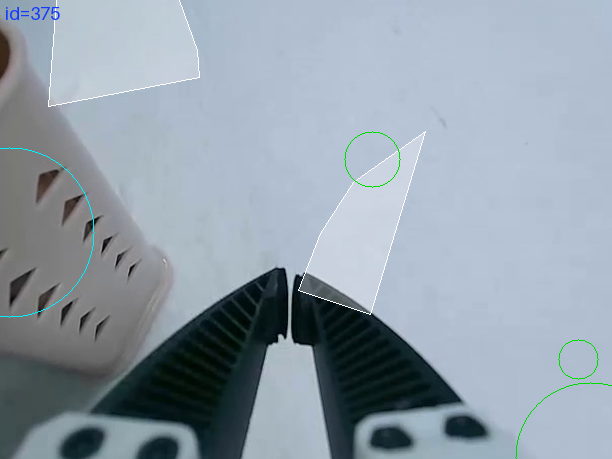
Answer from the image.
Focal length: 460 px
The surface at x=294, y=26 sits 33 centimetres from the camera.
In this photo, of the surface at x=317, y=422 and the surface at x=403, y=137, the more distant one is the surface at x=403, y=137.
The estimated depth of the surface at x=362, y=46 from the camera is 33 centimetres.
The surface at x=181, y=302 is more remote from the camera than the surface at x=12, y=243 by 13 centimetres.
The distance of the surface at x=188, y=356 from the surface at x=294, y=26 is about 29 centimetres.
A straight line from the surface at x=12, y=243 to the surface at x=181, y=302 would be 13 centimetres long.
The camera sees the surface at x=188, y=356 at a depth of 10 centimetres.
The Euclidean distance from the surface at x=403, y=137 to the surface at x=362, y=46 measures 8 centimetres.
